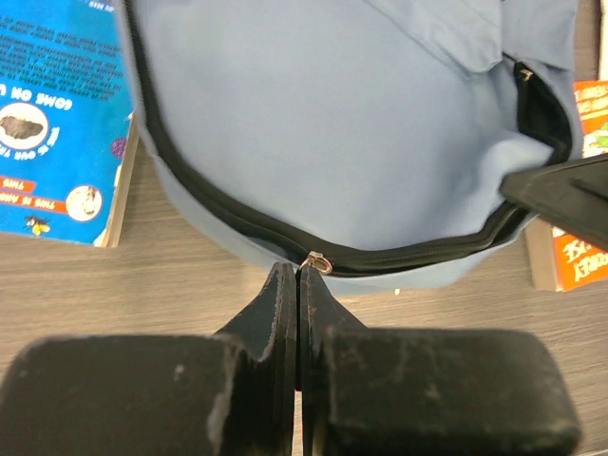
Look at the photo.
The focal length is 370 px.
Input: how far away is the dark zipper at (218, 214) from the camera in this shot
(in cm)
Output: roughly 21.7 centimetres
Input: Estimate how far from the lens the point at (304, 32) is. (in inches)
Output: roughly 9.7 inches
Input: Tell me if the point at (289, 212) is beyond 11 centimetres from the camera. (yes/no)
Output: yes
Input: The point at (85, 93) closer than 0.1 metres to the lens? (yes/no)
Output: no
